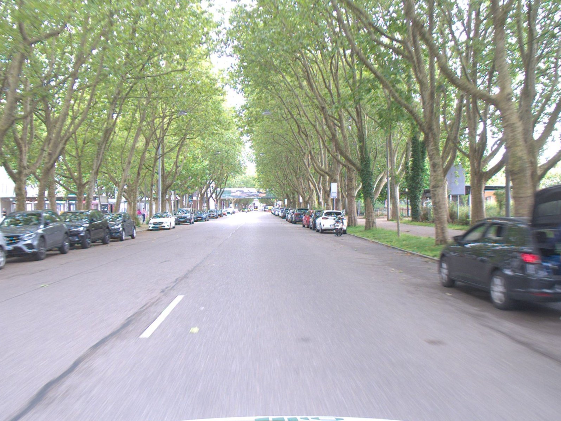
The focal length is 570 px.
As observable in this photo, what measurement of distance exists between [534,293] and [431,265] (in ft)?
26.0

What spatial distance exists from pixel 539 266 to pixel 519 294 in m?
0.52

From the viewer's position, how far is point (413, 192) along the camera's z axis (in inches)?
2033

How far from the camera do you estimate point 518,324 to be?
790 centimetres

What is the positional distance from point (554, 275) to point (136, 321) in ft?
19.9

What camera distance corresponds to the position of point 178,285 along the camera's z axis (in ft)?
36.1

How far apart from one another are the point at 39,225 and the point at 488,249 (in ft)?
49.3

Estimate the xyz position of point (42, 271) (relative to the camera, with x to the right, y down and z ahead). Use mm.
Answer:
(-6176, 1517, 14607)

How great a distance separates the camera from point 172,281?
1189 cm

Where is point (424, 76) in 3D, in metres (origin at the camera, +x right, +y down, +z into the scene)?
(5.78, -5.13, 22.77)

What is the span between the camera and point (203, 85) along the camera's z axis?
1719 inches

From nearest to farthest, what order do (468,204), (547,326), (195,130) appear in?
(547,326)
(468,204)
(195,130)

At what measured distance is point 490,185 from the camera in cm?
3633

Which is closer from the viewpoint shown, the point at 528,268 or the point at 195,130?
the point at 528,268

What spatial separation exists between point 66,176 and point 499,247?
2301 inches

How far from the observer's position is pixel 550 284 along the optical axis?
835cm

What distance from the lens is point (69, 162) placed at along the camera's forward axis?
65253 mm

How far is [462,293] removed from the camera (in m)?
10.8

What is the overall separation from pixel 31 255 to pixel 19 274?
4274 millimetres

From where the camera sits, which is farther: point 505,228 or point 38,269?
point 38,269

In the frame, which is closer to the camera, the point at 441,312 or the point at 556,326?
the point at 556,326

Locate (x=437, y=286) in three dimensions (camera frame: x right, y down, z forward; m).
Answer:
(3.20, 1.48, 11.64)

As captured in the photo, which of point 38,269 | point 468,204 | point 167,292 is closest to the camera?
point 167,292
